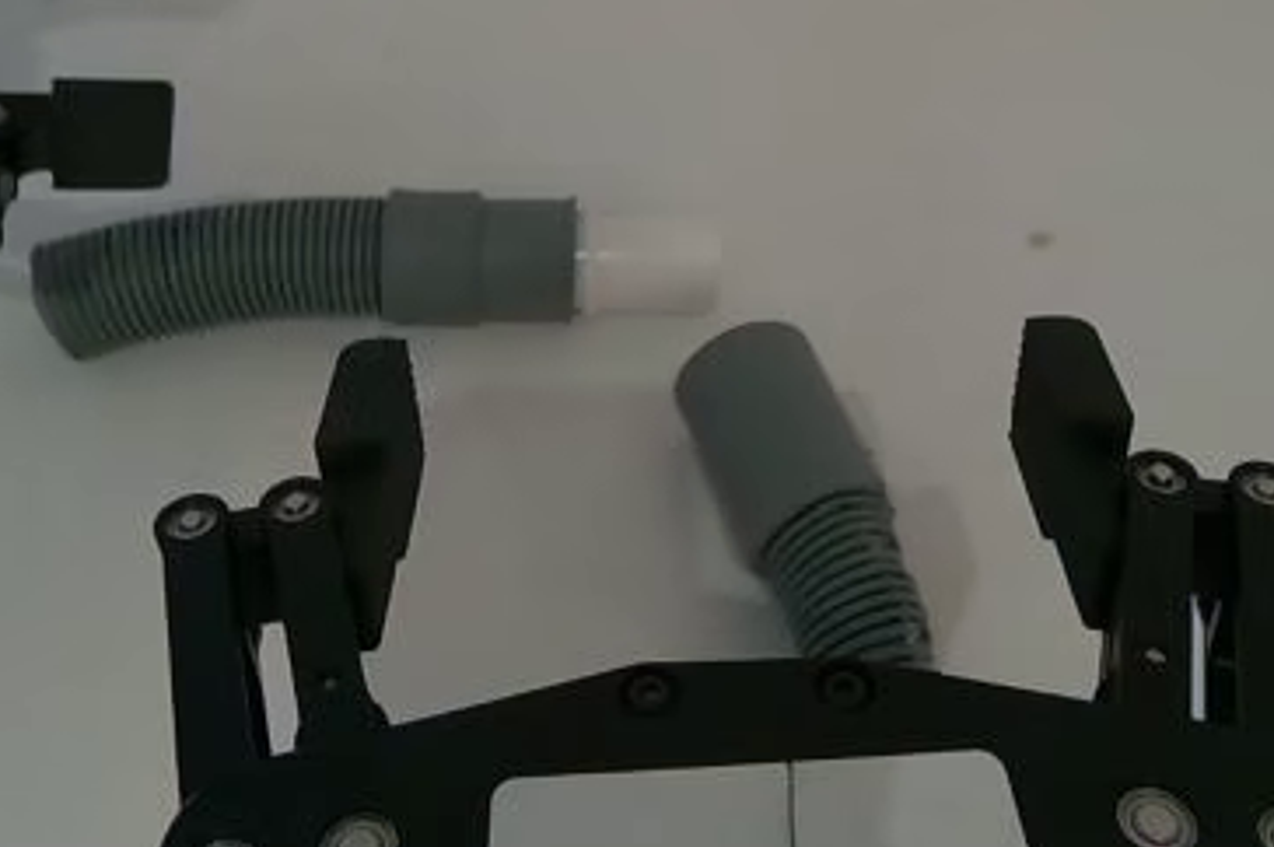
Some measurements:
Query: I'd like to know the width of the white spigot at pixel [635, 264]. A rough figure will do.
Result: I'd put it at 2 centimeters.
Query: distance camera the white spigot at pixel [635, 264]
A rough figure will do.
Result: Around 27 centimeters.
Query: How long would the white spigot at pixel [635, 264] be if I held it up to a ruler? A rough figure will do.
Result: About 3 centimeters, I think.
